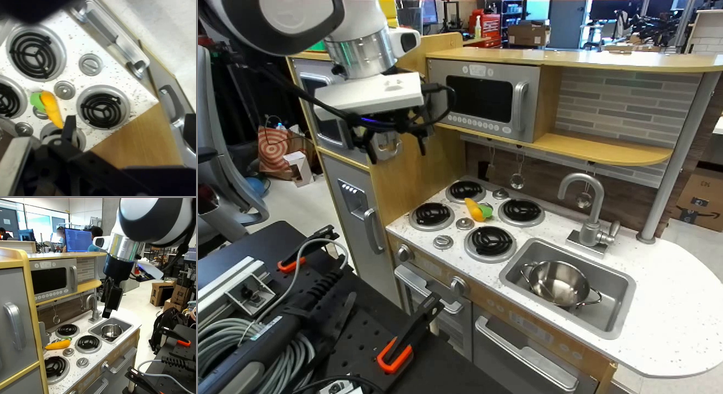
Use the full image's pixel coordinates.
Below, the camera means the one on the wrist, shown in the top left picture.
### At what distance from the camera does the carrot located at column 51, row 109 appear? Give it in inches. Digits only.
19

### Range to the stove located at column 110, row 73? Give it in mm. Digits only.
448

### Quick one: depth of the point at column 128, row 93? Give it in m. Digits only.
0.47

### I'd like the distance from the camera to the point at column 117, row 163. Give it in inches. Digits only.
17

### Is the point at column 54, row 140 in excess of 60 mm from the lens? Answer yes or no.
yes

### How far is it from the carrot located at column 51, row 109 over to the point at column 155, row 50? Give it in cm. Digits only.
68

